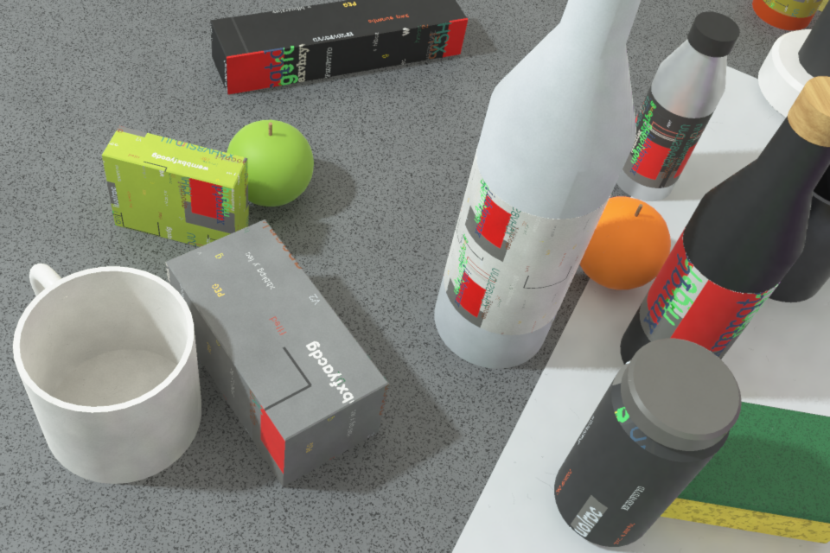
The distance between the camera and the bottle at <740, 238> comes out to 48.5 cm.
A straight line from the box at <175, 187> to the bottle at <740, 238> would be 33.5 cm long.
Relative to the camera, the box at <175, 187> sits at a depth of 57.8 cm.
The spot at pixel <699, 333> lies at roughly 54.3 cm from the camera.
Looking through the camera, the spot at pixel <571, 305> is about 63.5 cm away.
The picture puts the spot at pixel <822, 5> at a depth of 239.4 cm.
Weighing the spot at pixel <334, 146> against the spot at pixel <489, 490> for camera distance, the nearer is the spot at pixel <489, 490>.
